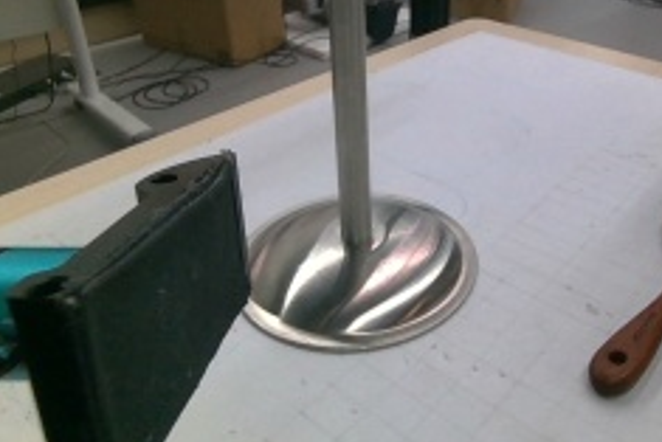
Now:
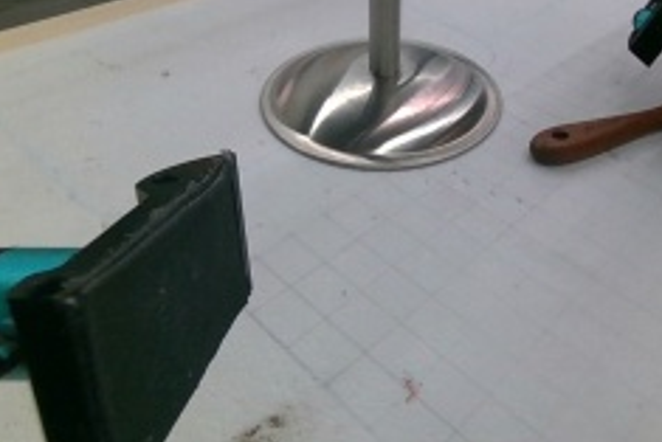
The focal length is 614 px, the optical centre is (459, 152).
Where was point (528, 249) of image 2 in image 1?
[515, 434]
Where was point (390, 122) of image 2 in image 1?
[362, 293]
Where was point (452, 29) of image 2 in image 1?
[422, 177]
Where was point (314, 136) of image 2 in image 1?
[285, 317]
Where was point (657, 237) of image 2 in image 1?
[647, 406]
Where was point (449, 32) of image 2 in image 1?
[419, 180]
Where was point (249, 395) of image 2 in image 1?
out of view
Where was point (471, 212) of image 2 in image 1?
[454, 394]
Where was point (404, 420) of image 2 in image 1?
out of view
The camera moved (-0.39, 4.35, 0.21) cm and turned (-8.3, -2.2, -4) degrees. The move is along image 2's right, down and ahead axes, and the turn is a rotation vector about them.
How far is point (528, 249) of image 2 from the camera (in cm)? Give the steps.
Match in image 1: (515, 434)
Lens distortion: small
With the camera's turn undone = (515, 434) rotated by (8.3, 2.2, 4) degrees = (519, 337)
Shift in y = 337 - 249 = 88 px
Pixels from centre = 337 - 152 = 185 px
Depth = (focal length * move down - pixels from centre * move ahead) / shift = (614 * 4.35 - 185 * 0.21) / 88 = (2670.9 - 38.85) / 88 = 2632.05 / 88 = 29.9 cm
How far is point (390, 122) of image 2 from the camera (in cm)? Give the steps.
Match in image 1: (362, 293)
Lens distortion: small
With the camera's turn undone = (362, 293) rotated by (8.3, 2.2, 4) degrees = (382, 195)
Shift in y = 195 - 122 = 73 px
Pixels from centre = 195 - 152 = 43 px
Depth = (focal length * move down - pixels from centre * move ahead) / shift = (614 * 4.35 - 43 * 0.21) / 73 = (2670.9 - 9.03) / 73 = 2661.87 / 73 = 36.5 cm
